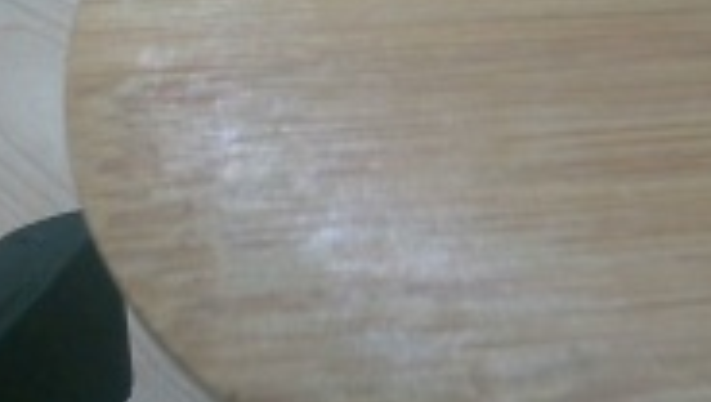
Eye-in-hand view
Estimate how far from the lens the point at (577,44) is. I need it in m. 0.060 metres
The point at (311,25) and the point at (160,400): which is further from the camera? the point at (160,400)
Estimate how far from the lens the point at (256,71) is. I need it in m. 0.061 metres
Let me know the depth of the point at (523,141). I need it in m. 0.057 metres
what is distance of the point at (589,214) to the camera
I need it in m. 0.054 metres
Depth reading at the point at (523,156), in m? 0.056 metres
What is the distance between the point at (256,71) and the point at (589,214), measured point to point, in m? 0.025 metres
